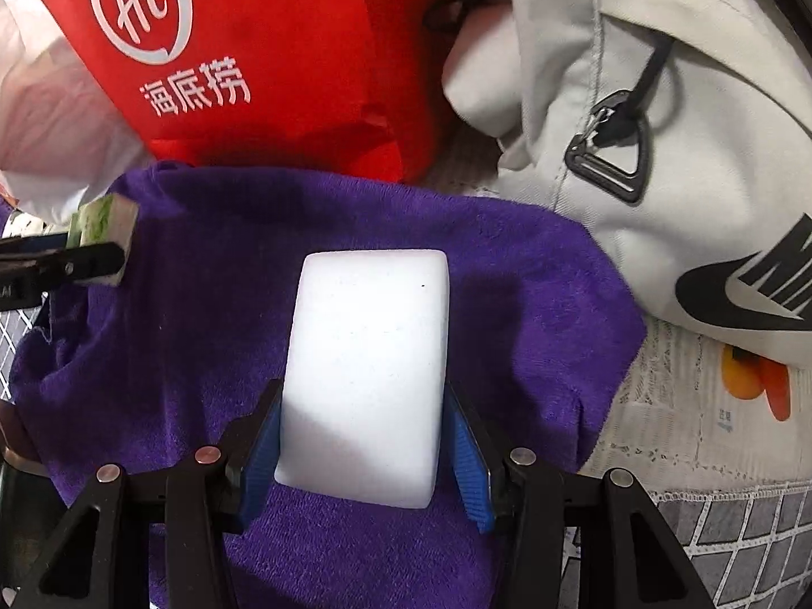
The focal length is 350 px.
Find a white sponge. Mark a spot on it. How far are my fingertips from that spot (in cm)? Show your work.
Where the fingertips would meet: pixel (368, 395), depth ≈ 12.9 cm
White sponge: pixel (364, 384), depth ≈ 10.2 cm
Ahead = object depth - fingertip depth = 10.2 - 12.9 = -2.7 cm
Right of the fingertips ≈ -0.2 cm
Down from the fingertips ≈ -1.1 cm
Straight-line distance = √(ahead² + right² + down²) = √((-2.7)² + (-0.2)² + (-1.1)²) = 2.9 cm
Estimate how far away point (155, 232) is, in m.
0.22
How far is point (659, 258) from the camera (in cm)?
10.1
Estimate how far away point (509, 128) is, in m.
0.13
